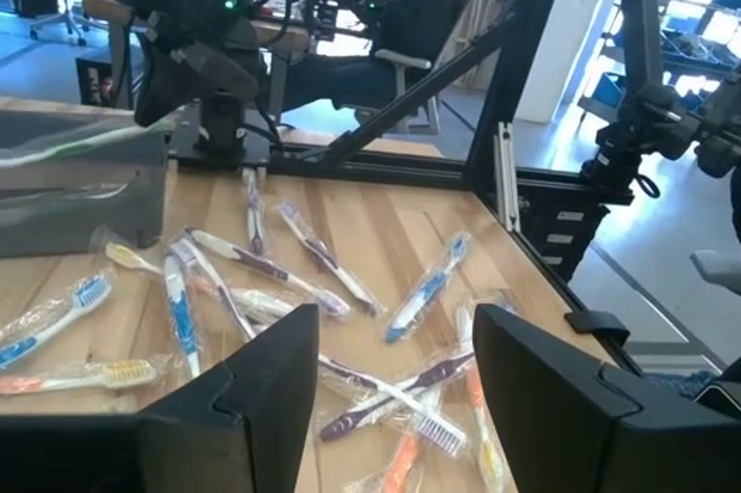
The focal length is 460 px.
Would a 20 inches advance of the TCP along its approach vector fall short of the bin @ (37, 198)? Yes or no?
no
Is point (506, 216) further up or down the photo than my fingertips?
In the photo, point (506, 216) appears further up.
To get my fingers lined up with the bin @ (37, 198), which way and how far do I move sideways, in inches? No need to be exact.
From here, 11 inches left.
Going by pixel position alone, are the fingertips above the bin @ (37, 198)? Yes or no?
No.
